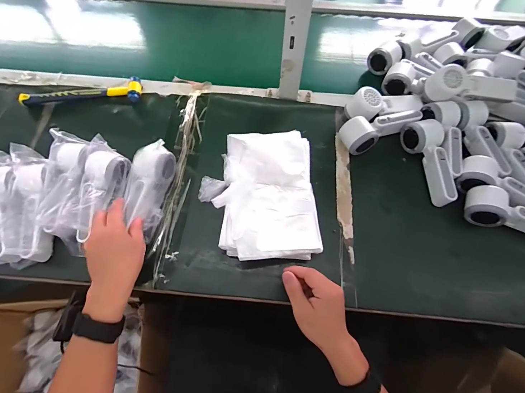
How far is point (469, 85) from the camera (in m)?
0.508
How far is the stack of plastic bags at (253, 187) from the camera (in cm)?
46.6
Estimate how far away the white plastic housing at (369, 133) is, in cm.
53.6
